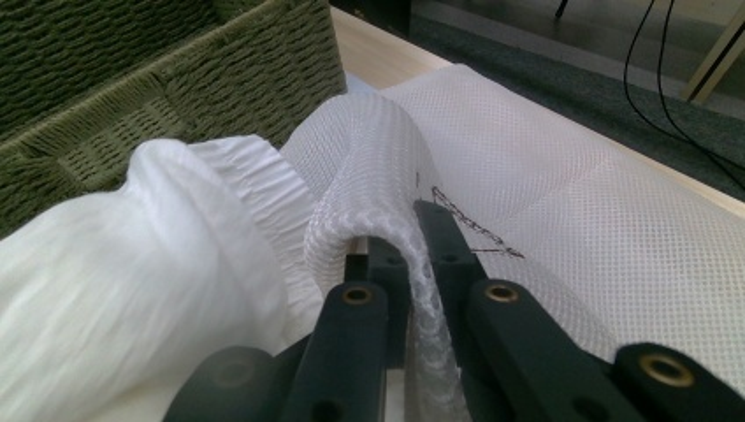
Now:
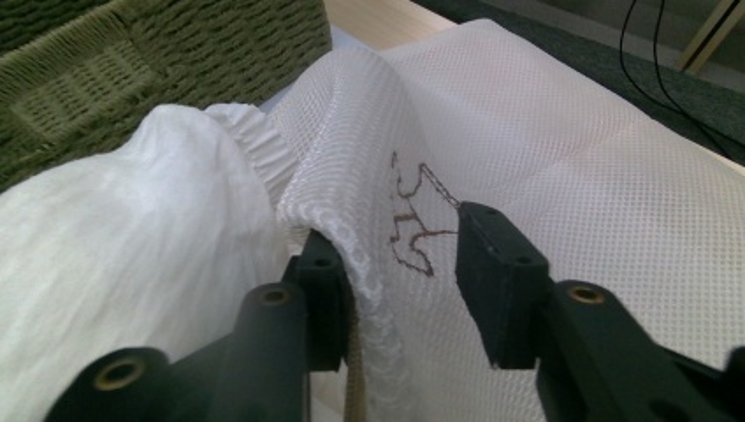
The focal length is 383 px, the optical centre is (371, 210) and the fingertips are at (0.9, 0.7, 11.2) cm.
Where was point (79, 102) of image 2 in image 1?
[116, 153]
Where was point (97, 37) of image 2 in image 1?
[137, 96]
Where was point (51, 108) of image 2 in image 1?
[91, 159]
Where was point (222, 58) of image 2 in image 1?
[245, 108]
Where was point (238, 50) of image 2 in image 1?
[260, 100]
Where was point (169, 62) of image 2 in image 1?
[198, 114]
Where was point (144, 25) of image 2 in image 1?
[178, 83]
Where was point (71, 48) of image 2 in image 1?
[113, 106]
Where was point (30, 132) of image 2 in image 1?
[73, 181]
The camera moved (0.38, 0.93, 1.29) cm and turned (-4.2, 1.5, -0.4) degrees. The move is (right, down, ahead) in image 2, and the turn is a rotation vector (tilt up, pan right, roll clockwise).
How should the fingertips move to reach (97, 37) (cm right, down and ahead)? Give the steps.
In image 1: (137, 96)
Lens distortion: small
Without the rotation = (137, 96) rotated by (4.2, -1.5, 0.4) degrees = (118, 61)
Disparity in y = 61 - 37 = 24 px
Pixels from centre = 61 - 210 = -149 px
Depth = (focal length × move down - pixels from centre × move ahead) / disparity = (383 × 0.93 - (-149) × 1.29) / 24 = (356.19 - (-192.21)) / 24 = 548.4 / 24 = 22.8 cm
Right of the camera ≈ -16.5 cm
Down from the camera ≈ -10.4 cm
Offset = (right, down, depth) - fingertips = (-16.5, -10.4, 22.8) - (0.9, 0.7, 11.2) = (-17.4, -11.1, 11.6) cm
If I closed now, would that point be between the fingertips? no
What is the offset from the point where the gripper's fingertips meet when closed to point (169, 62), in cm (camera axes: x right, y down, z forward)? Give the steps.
In image 1: (198, 114)
Lens distortion: small
Without the rotation = (198, 114) rotated by (4.2, -1.5, 0.4) degrees = (183, 81)
Disparity in y = 81 - 62 = 19 px
Pixels from centre = 81 - 210 = -129 px
Depth = (focal length × move down - pixels from centre × move ahead) / disparity = (383 × 0.93 - (-129) × 1.29) / 19 = (356.19 - (-166.41)) / 19 = 522.6 / 19 = 27.5 cm
Right of the camera ≈ -14.7 cm
Down from the camera ≈ -10.7 cm
Offset = (right, down, depth) - fingertips = (-14.7, -10.7, 27.5) - (0.9, 0.7, 11.2) = (-15.6, -11.4, 16.3) cm
If I closed now, would that point be between the fingertips? no
